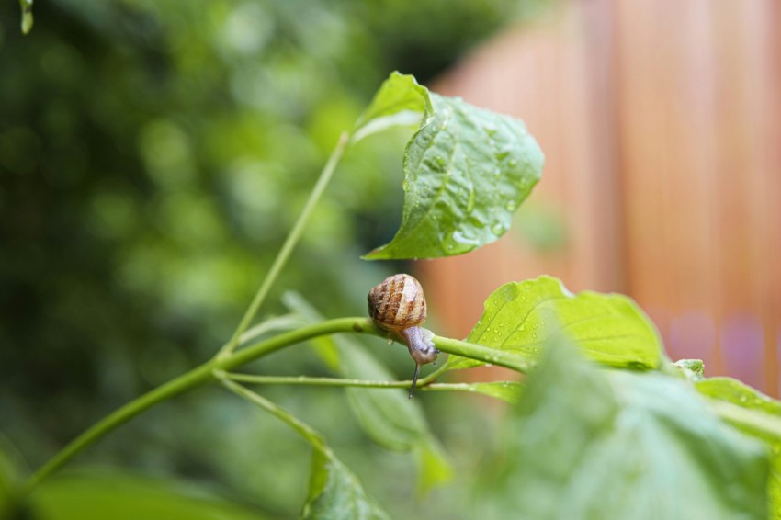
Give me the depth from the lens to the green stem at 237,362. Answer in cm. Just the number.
30.5

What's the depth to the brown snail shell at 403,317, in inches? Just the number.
12.2

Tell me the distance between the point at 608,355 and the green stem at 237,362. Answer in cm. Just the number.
10.6

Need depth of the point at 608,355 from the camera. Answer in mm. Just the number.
247

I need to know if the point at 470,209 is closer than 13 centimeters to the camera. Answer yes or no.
No.

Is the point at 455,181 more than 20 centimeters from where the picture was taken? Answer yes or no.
Yes.

